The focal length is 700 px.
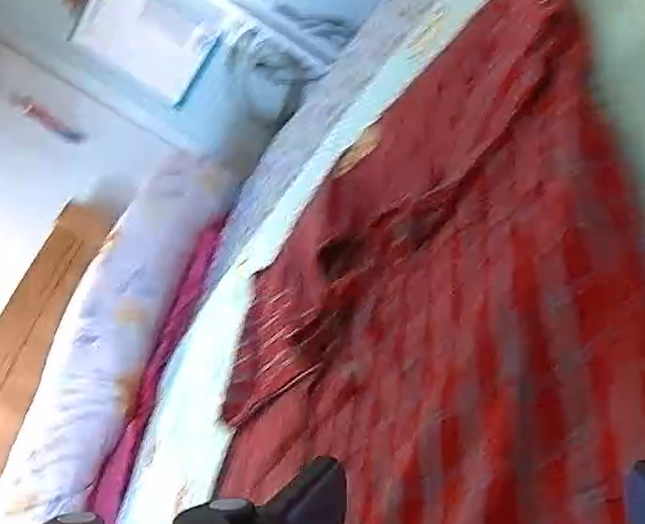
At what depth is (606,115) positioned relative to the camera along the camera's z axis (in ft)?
1.160

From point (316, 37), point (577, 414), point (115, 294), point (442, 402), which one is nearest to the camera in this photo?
point (577, 414)

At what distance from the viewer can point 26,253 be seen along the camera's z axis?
7.465 ft

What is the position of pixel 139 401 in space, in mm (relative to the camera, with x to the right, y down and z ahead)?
(-425, 302, 1531)

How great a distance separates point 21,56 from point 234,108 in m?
1.020

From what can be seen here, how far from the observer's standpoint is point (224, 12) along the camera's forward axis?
8.386 ft

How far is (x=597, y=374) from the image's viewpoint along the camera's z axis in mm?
239

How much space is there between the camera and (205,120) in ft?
9.292

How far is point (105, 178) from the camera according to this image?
2699 mm

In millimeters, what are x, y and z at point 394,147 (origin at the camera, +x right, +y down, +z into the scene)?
(63, -106, 635)

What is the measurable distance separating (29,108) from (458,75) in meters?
2.535

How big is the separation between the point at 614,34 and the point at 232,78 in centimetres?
244.8

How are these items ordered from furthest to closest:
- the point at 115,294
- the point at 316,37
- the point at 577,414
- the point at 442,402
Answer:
1. the point at 316,37
2. the point at 115,294
3. the point at 442,402
4. the point at 577,414

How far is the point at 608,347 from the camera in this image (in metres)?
0.241

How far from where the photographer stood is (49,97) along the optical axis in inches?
108.58

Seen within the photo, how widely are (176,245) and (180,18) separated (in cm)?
114.8

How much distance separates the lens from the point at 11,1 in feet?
8.568

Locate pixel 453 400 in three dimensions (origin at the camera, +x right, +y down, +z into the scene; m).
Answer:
(0.062, 0.066, 0.322)

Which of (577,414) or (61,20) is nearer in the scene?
(577,414)

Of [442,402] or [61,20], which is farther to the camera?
[61,20]

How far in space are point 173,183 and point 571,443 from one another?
1970mm

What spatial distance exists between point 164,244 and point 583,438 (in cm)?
174.8
